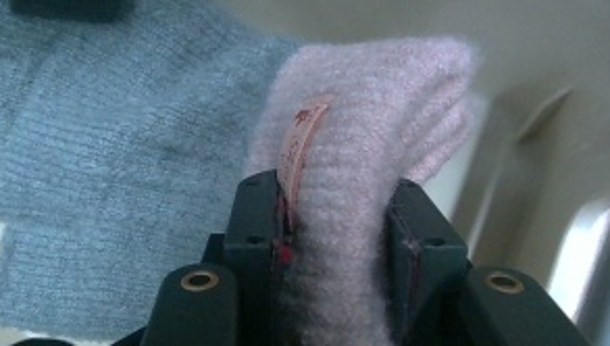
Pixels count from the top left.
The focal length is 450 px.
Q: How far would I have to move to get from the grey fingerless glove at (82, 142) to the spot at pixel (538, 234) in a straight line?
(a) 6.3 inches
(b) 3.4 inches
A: (a) 6.3 inches
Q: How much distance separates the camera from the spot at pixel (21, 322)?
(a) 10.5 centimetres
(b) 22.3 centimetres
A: (a) 10.5 centimetres
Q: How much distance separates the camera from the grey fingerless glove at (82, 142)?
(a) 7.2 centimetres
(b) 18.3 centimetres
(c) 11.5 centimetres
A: (c) 11.5 centimetres
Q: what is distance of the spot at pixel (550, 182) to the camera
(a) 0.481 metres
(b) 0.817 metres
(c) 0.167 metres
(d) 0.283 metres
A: (c) 0.167 metres
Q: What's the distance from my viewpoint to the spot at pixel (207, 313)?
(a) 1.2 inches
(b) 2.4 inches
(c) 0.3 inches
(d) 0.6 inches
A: (b) 2.4 inches
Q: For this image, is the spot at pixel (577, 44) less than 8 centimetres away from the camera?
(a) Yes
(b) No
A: (b) No
